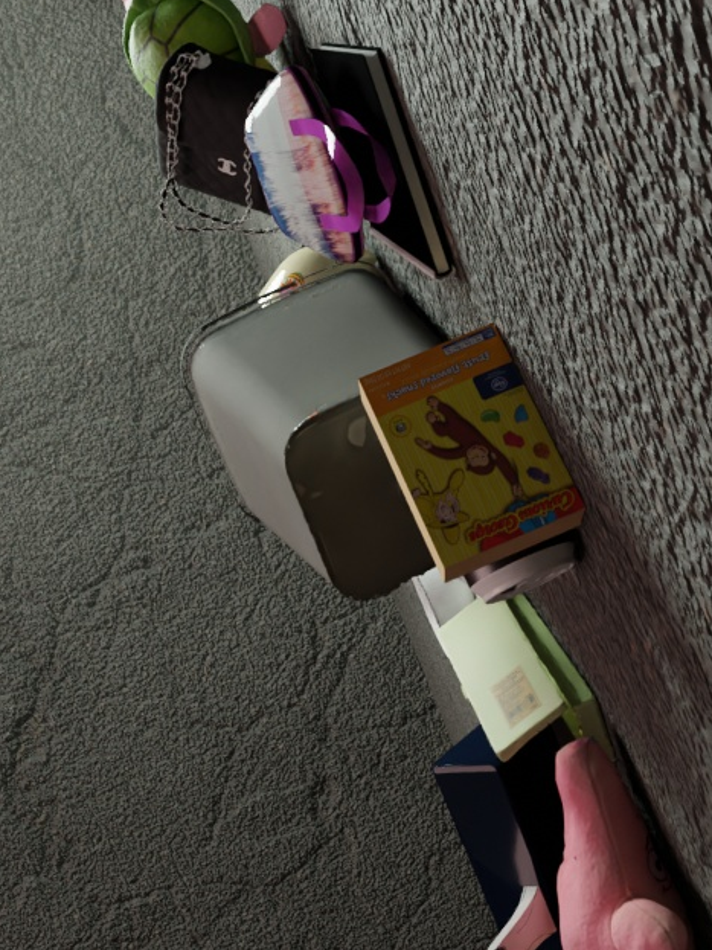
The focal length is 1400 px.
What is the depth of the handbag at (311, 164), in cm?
93.8
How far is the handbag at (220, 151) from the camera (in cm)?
111.8
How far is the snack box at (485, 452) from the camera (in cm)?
83.3
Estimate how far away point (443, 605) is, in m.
1.423
